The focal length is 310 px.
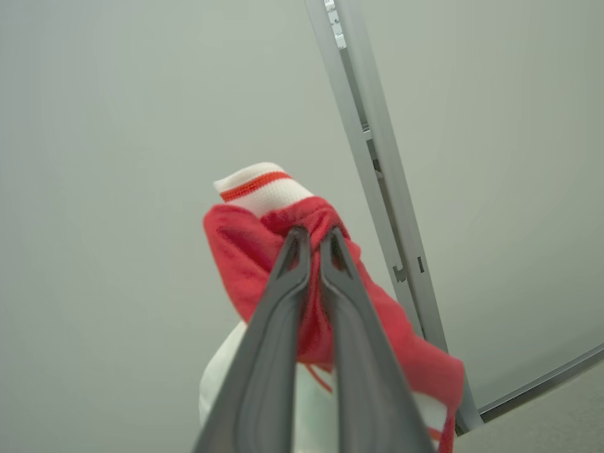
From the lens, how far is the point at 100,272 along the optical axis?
51.0cm

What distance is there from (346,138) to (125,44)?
368 millimetres

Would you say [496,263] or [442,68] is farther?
[496,263]

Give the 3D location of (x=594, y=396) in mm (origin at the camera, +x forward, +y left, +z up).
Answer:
(388, -388, -226)

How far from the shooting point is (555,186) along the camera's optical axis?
1.973 ft

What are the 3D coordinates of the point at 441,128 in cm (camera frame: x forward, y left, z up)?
(54.8, -25.5, 18.0)

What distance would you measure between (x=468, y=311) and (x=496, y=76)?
1.519 feet

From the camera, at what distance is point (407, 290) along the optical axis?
1.997 feet

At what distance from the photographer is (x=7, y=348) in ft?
1.69

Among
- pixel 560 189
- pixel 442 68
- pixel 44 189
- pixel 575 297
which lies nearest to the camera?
pixel 44 189

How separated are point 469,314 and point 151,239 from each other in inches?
24.94

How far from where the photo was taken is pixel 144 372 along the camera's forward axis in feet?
1.83

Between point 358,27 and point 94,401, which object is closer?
point 358,27

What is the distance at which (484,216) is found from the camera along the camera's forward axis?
595 millimetres

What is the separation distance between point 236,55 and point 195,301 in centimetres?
41.5

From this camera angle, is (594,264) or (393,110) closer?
(393,110)

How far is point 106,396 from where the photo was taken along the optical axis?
21.94 inches

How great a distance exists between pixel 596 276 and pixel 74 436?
1.13 meters

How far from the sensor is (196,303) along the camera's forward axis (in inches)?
21.45

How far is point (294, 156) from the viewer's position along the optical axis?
0.51 metres

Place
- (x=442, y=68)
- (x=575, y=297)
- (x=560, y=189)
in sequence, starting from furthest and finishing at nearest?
1. (x=575, y=297)
2. (x=560, y=189)
3. (x=442, y=68)

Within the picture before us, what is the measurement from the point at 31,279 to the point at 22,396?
0.757 feet

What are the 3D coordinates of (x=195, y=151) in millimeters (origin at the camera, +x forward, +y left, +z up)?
(490, 170, 121)
